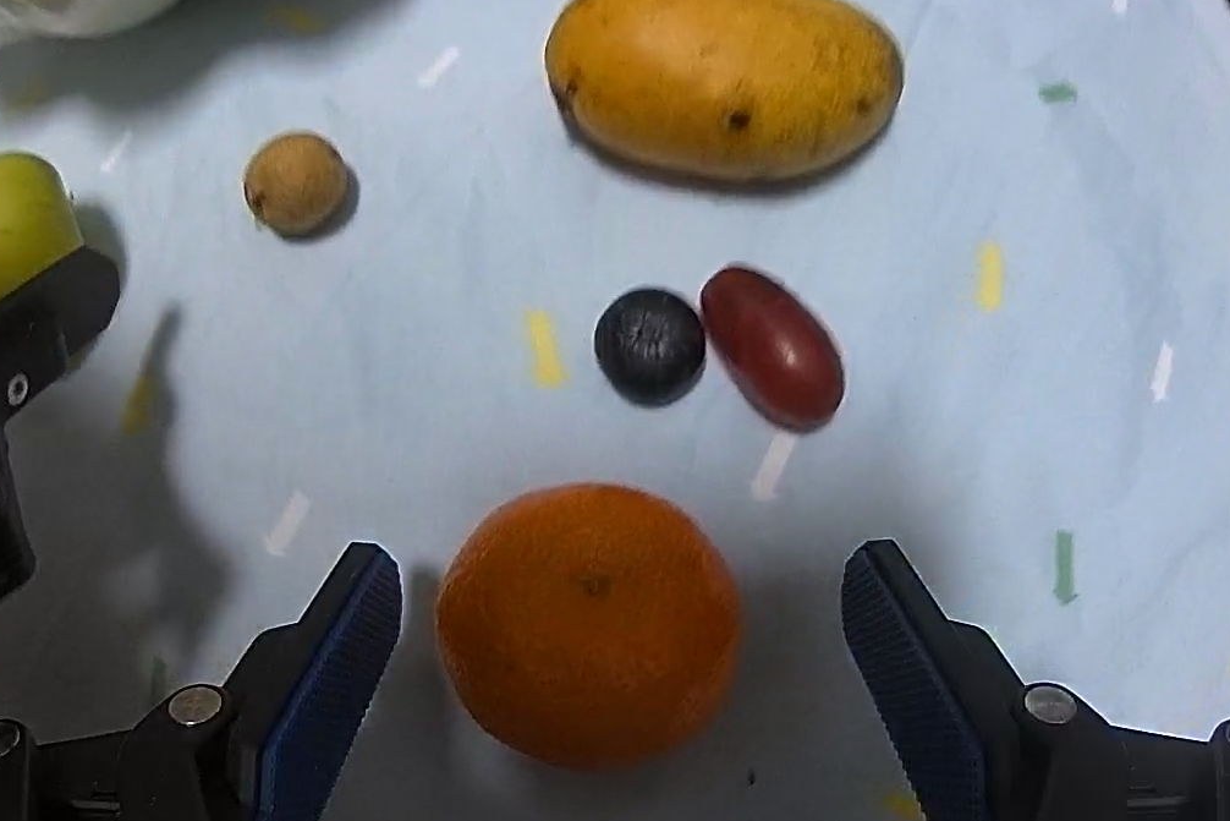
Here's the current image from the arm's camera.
(1) Which half of the picture would contain the small brown fruit near (295,182), left or right, after a flip that keeps the top and bottom edges where they are?
Solution: Right
(2) If this image were projected onto a thin screen and watched from behind the screen, would the mango appear to the left or right of the small brown fruit near (295,182)?
Solution: Left
(3) Held at the same distance in front of a wrist camera, which would block more of the view, the mango or the blueberry?
Solution: The mango
(4) Is the small brown fruit near (295,182) more likely than the mango to fit entirely within the robot hand?
Solution: Yes
